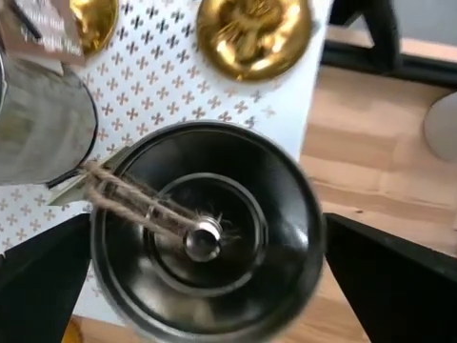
The axial distance from the jaws to the brushed silver jar located at <1, 131> is 12 millimeters.
The axial distance from the jaws to the gold candle stick located at <252, 31> is 92 millimeters.
In tool coordinates, the vertical delta from the gripper's pointing axis to the brushed silver jar located at <1, 131> is 31 millimeters up.
In its own frame, the gripper should go toward the gold candle stick located at <252, 31> by 27 millimeters to the right and 69 millimeters up.
Measured sideways from the fingers, the position of the brushed silver jar located at <1, 131> is 76 millimeters to the left.
